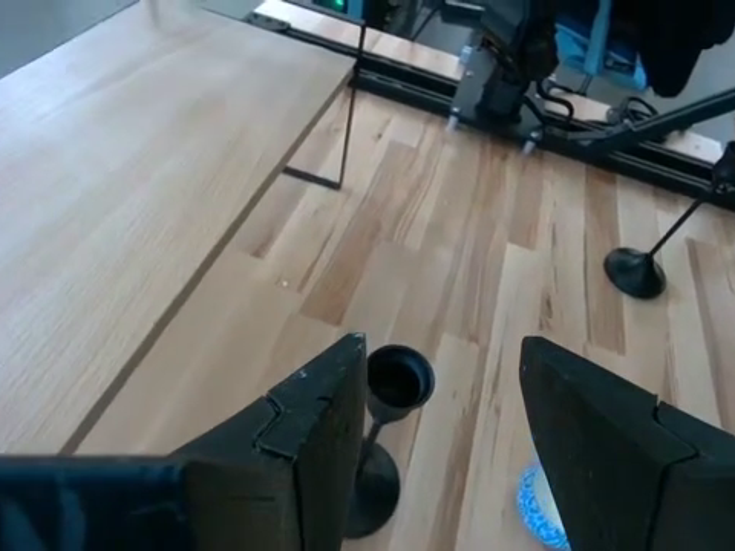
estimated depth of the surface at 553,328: 18 inches.
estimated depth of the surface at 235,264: 18 inches.
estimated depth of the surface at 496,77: 25 inches.
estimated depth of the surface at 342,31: 31 inches.
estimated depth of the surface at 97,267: 10 inches.
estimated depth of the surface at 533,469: 14 inches.
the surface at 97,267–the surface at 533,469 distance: 12 inches.
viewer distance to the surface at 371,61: 28 inches.
